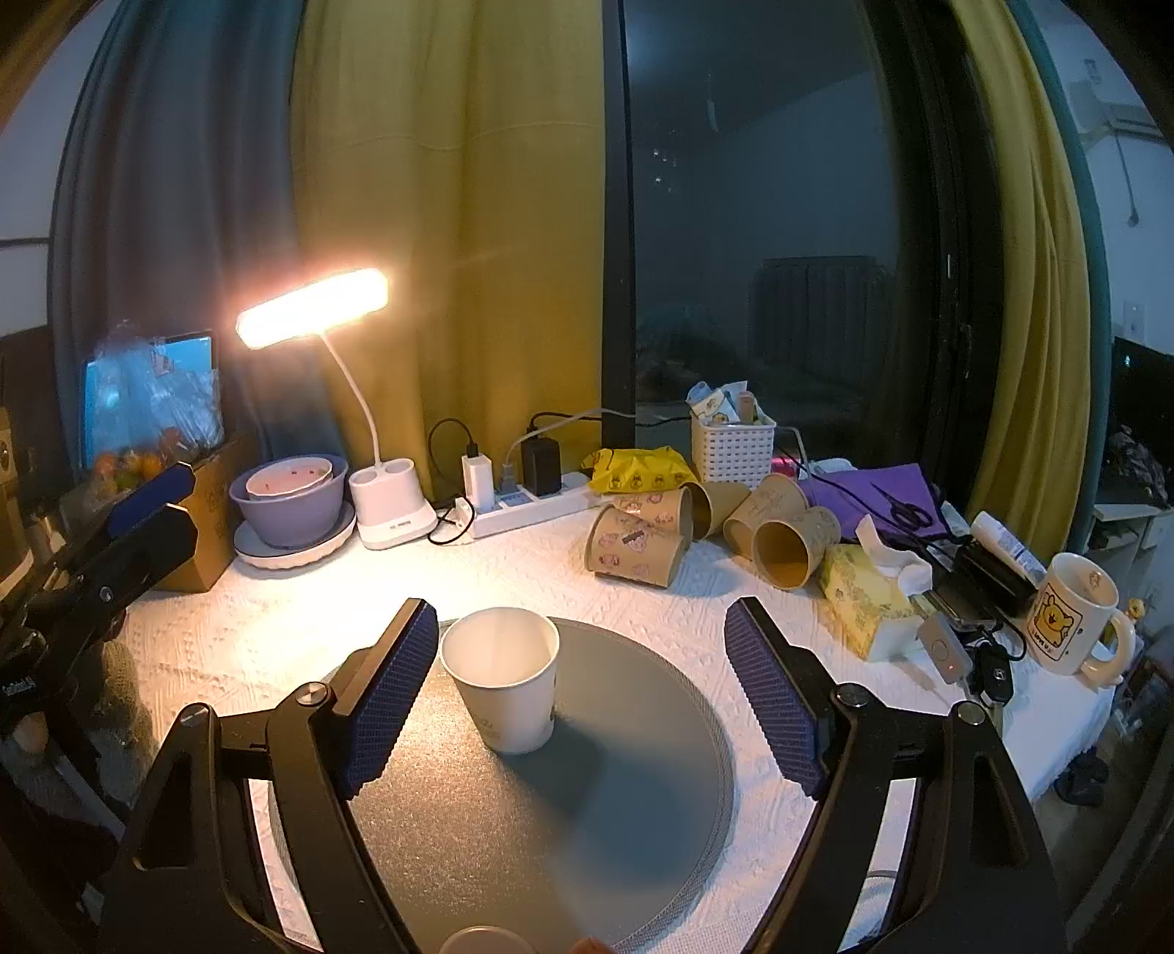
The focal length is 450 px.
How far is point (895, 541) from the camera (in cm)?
42.5
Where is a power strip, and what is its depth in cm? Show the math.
Pixel: (519, 508)
Edge pixels: (473, 522), (589, 487)
Span in the image = √((589 − 473)² + (522 − 487)²) = 121 px
Real span ≈ 15.8 cm
Depth = focal length × real span / span in the image = 450 × 15.8 / 121 = 58.8 cm
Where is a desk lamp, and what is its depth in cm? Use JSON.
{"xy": [393, 511], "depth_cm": 54.3}
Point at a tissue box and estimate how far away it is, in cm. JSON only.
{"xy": [878, 617], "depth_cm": 29.0}
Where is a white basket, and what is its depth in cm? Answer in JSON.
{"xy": [727, 452], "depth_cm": 55.1}
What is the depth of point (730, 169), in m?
0.648
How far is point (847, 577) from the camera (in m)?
0.349
